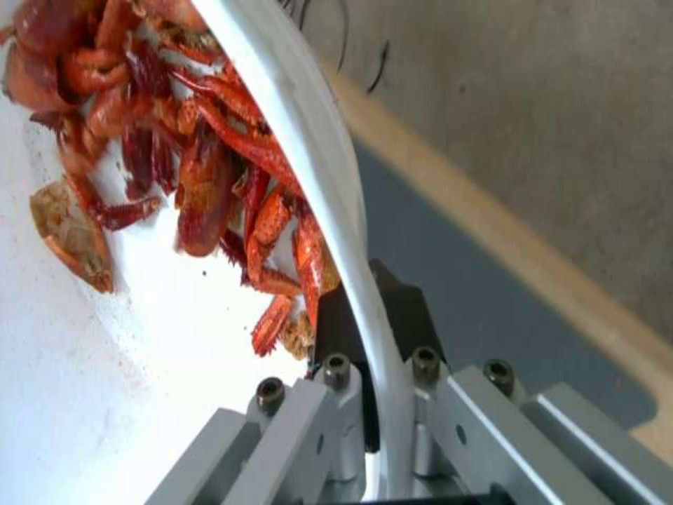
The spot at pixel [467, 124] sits 97 cm from the camera.
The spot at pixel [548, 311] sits 24 cm from the camera.
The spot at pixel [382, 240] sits 31 cm from the camera.
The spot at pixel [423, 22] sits 93 cm from the camera.
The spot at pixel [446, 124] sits 101 cm from the camera.
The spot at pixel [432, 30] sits 93 cm from the camera.
